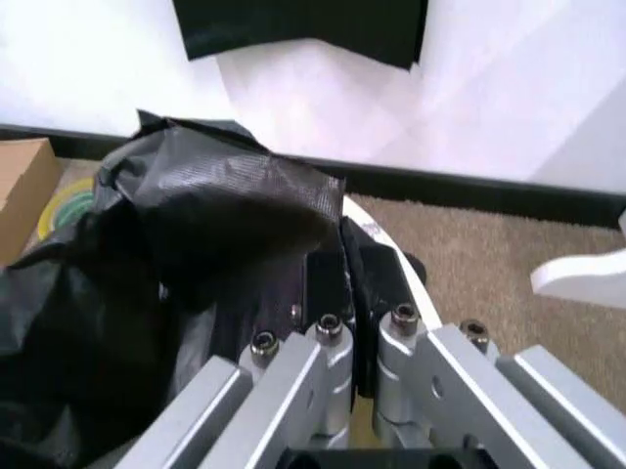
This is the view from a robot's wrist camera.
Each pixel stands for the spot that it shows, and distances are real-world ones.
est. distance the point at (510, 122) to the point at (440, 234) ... 15.7 centimetres
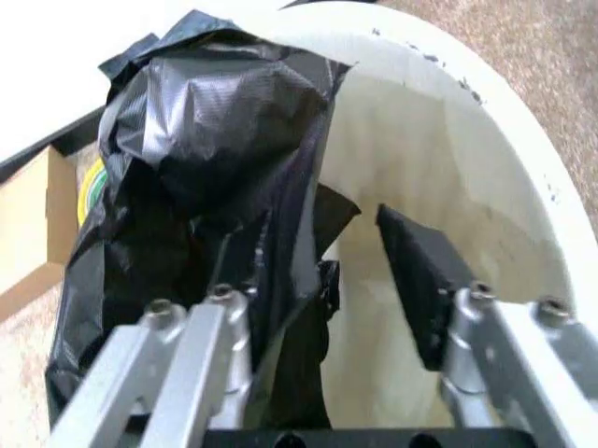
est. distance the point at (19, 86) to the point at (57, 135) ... 11.1 centimetres
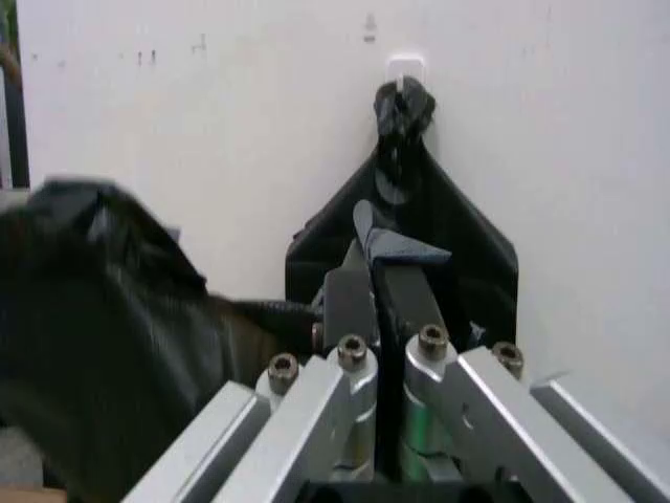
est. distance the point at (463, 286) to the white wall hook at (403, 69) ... 22.6 centimetres
